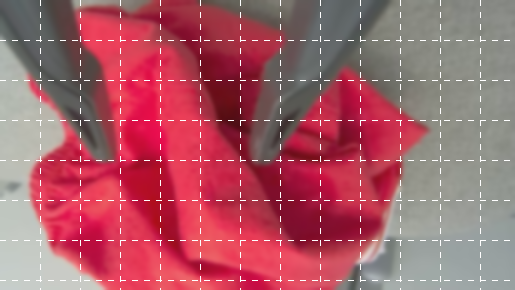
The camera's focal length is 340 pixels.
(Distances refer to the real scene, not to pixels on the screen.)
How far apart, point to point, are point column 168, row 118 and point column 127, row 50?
3.8 cm.
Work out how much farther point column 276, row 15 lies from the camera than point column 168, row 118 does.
5.1 cm.
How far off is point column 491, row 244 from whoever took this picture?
55.9 cm.
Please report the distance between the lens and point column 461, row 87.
20.3 cm.
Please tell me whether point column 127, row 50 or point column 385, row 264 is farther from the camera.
Point column 385, row 264.
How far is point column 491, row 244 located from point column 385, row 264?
15.6 cm.
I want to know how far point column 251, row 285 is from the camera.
14.3 cm.
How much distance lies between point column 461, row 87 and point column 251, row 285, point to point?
15.5 cm.
